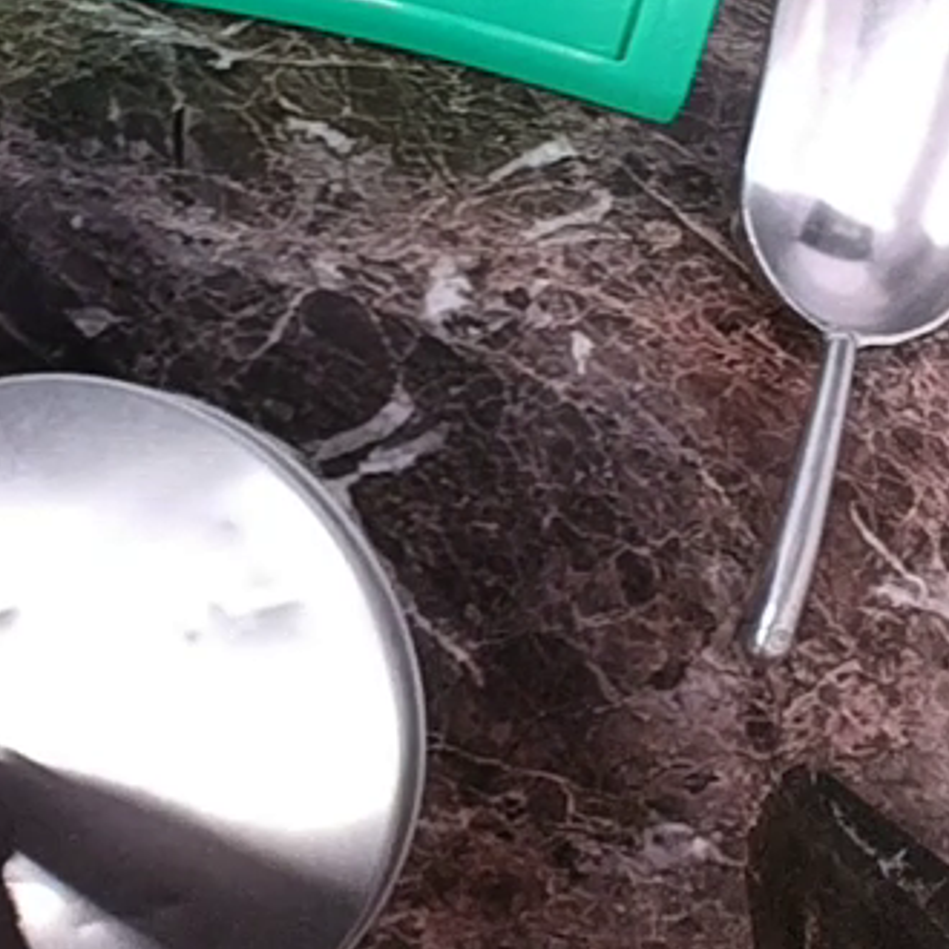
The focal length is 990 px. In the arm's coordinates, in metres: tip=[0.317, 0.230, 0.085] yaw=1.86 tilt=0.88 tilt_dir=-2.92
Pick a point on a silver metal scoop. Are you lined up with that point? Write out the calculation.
Silver metal scoop: at (875, 162)
Going straight down, the gripper lands at: (344, 839)
Error right in the image ≈ 0.118 m
Error up in the image ≈ 0.121 m
Image right, in the arm's axes = (cos(yaw), sin(yaw)) = (cos(1.86), sin(1.86)) = (-0.285, 0.958)
Image up, in the arm's axes = (-sin(yaw), cos(yaw)) = (-0.958, -0.285)
Move = error right × image right + error up × image up = 0.118 × (-0.285, 0.958) + 0.121 × (-0.958, -0.285) = (-0.150, 0.079) m
Target = tip + move = (0.317, 0.230) + (-0.150, 0.079) = (0.167, 0.309) m
Distance to move = √((-0.150)² + 0.079²) = 0.170 m
Lined up (within 0.02 m)? 0.170 ≥ 0.02, so no
